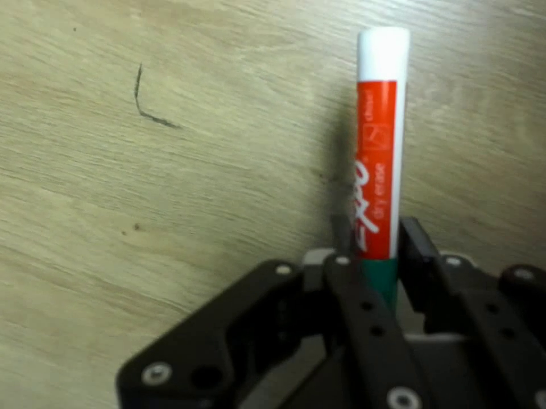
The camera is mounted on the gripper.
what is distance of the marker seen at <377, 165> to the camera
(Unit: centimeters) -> ~14.3 centimeters
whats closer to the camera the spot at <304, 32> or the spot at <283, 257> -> The spot at <304, 32>
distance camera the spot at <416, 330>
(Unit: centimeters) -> ~25.1 centimeters
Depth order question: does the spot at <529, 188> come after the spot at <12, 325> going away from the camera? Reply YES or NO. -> NO
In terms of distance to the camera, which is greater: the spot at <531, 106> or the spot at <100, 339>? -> The spot at <100, 339>
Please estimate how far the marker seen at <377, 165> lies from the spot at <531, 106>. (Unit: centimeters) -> ~12.0 centimeters
